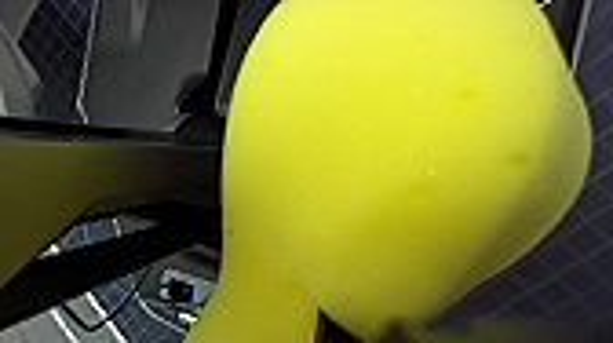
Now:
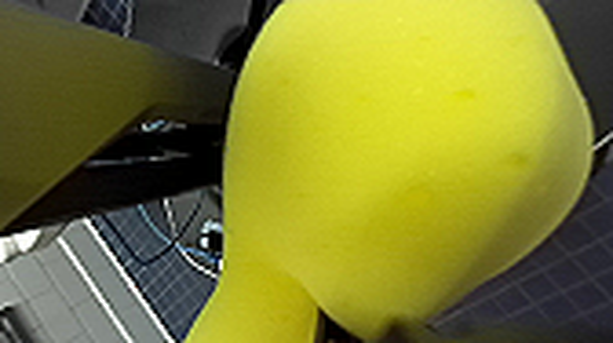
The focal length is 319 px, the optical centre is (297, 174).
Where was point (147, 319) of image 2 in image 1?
out of view
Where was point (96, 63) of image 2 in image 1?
[32, 178]
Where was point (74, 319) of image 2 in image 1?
out of view
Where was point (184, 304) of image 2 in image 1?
out of view
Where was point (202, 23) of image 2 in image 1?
[162, 70]
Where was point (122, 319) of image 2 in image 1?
out of view
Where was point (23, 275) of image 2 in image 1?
out of view
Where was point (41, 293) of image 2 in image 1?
out of view
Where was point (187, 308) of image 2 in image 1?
out of view
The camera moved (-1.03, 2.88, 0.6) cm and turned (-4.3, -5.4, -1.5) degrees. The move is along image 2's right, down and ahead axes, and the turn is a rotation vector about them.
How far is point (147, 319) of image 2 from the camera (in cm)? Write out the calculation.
In image 1: out of view, so can't triangulate
Estimated depth ≈ 103.4 cm
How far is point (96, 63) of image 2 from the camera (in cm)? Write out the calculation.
In image 1: (32, 178)
Lens distortion: small
Corrected for the turn = (32, 178) rotated by (4.3, 5.4, 1.5) degrees = (79, 148)
Shift in y = 148 − 63 = 85 px
Pixels from centre = 148 − 174 = -26 px
Depth = (focal length × move down − pixels from centre × move ahead) / shift = (319 × 2.88 − (-26) × 0.6) / 85 = (918.72 − (-15.6)) / 85 = 934.32 / 85 = 11.0 cm
